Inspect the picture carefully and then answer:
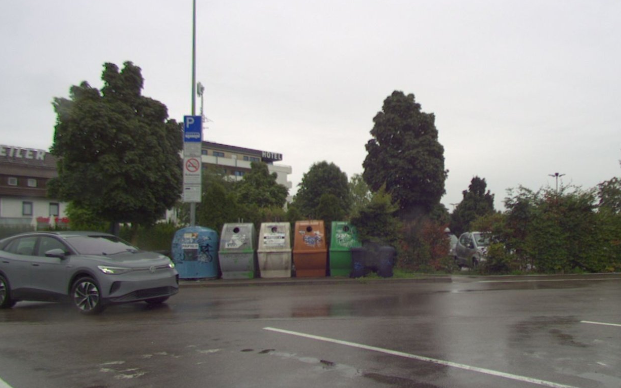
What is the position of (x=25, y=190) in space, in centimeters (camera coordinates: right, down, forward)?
(-3099, -16, 5982)

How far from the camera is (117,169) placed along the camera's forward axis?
17.8 m

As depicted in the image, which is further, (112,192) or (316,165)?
(316,165)

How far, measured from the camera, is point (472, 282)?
47.1ft

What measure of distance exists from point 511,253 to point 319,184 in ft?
146

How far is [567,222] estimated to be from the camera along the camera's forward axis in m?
15.8

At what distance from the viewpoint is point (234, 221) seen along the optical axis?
57.6 ft

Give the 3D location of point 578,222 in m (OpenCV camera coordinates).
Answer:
(8.84, 0.90, 15.74)

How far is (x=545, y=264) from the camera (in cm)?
1577

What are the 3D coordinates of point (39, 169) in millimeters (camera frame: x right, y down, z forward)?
(-31199, -2680, 63206)

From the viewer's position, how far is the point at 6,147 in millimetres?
61763

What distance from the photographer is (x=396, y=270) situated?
15847mm

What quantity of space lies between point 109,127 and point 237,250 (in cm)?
621

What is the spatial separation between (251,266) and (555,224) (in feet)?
32.9

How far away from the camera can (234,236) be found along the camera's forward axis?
50.9ft

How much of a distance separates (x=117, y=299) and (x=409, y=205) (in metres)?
12.0

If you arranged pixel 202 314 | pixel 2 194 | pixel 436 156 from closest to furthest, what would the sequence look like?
pixel 202 314, pixel 436 156, pixel 2 194

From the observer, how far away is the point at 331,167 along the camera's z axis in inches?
2428

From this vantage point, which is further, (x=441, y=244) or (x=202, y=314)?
(x=441, y=244)

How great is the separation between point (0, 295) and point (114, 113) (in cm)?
905

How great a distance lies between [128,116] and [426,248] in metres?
12.9

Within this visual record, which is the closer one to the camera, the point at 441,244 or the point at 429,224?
the point at 429,224

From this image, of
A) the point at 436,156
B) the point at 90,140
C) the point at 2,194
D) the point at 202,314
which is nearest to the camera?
the point at 202,314
